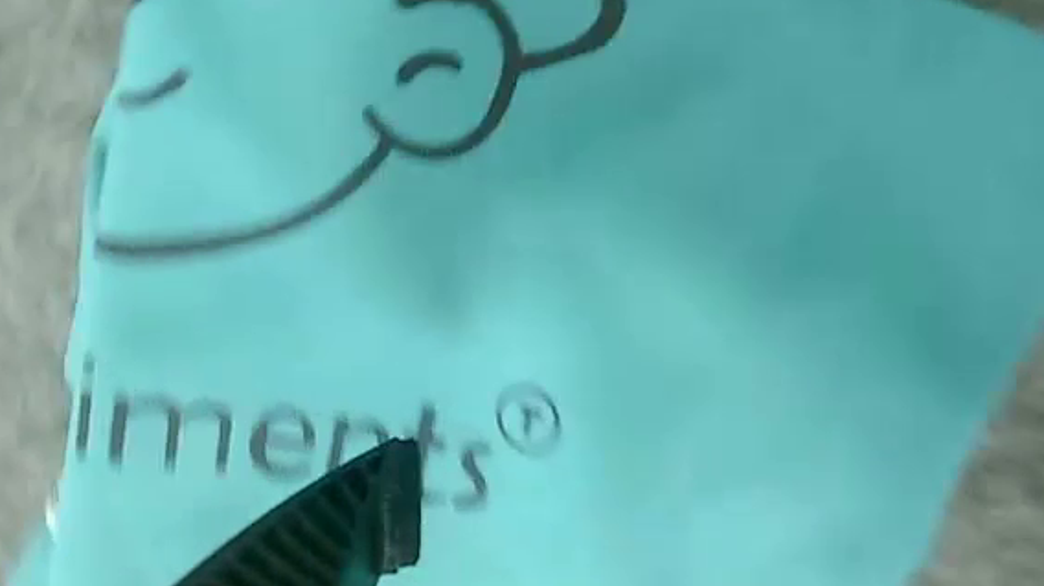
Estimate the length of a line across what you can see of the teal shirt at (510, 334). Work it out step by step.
Physical span ≈ 17.4 cm
Edge pixels: (79, 260), (985, 416)
Span in pixels = √((985 - 79)² + (416 - 260)²) = 919 px
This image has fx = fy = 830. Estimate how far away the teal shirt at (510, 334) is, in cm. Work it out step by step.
Distance from the camera = focal length · physical span / span in pixels = 830 · 17.4 / 919 = 15.7 cm
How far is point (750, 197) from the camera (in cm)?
14.5
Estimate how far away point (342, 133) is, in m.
0.153
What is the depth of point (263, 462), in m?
0.162
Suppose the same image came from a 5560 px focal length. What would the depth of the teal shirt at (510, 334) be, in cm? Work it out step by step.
Distance from the camera = focal length · physical span / span in pixels = 5560 · 17.4 / 919 = 105.3 cm
